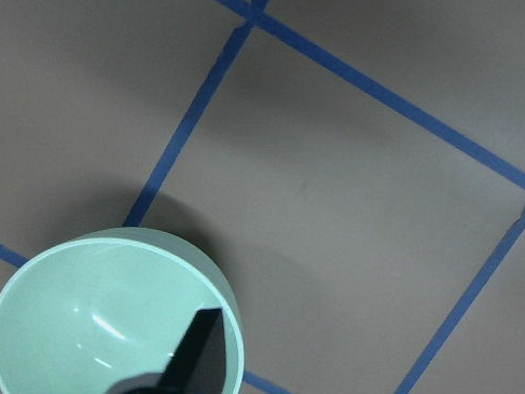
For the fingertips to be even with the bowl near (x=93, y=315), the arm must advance 6.8 inches.
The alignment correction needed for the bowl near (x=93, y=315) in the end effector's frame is 7.1 inches to the left and 3.4 inches down.
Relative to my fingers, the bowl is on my left.
